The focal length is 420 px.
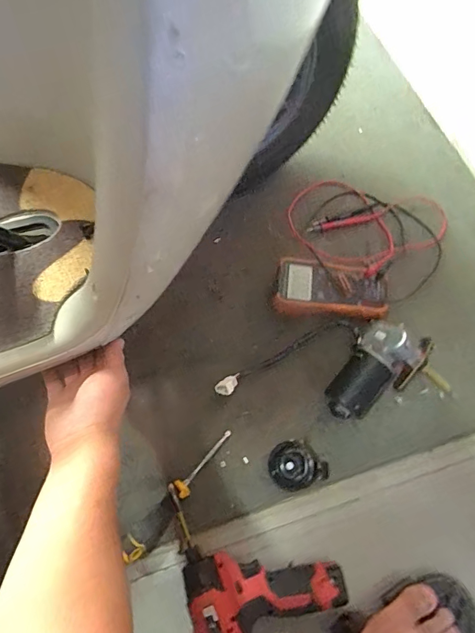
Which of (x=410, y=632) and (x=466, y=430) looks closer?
(x=410, y=632)

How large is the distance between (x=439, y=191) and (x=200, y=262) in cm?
46.0

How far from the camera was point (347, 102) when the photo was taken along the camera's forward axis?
2.830 feet

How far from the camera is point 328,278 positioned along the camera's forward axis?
0.667 metres

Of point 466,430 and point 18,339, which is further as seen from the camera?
point 466,430

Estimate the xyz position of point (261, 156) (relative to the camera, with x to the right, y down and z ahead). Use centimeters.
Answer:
(4.2, -28.2, 74.1)

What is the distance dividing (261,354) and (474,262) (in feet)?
1.320

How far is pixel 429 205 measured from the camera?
76.3 centimetres

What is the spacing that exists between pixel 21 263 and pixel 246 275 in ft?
1.218

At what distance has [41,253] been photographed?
0.456m

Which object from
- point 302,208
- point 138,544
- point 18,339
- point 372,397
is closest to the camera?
point 18,339

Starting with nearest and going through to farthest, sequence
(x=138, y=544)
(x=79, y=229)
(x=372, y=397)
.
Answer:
(x=79, y=229) → (x=138, y=544) → (x=372, y=397)

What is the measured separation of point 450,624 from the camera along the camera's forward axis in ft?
1.602

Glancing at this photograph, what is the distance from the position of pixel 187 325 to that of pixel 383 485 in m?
0.381

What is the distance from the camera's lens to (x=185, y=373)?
66.9cm

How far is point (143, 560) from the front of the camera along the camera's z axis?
55.9 cm

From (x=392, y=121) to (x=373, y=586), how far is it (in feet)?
2.696

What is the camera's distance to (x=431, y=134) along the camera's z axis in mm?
839

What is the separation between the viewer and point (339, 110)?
2.800 feet

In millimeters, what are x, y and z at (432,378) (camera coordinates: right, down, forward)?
(297, 94, 638)

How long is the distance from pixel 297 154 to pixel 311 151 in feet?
0.110

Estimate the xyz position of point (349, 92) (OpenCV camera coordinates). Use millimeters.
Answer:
(232, -466, 872)
